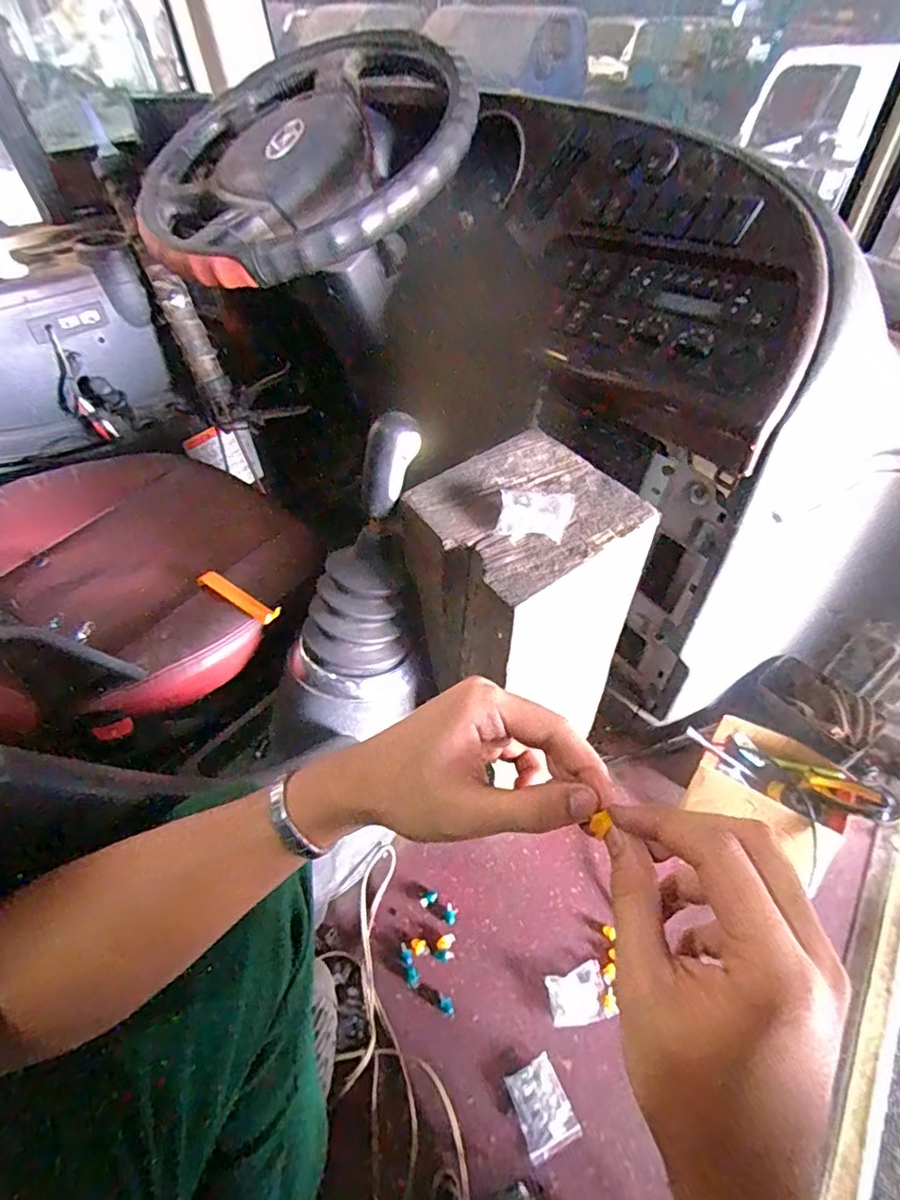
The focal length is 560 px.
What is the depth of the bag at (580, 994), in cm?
69.0
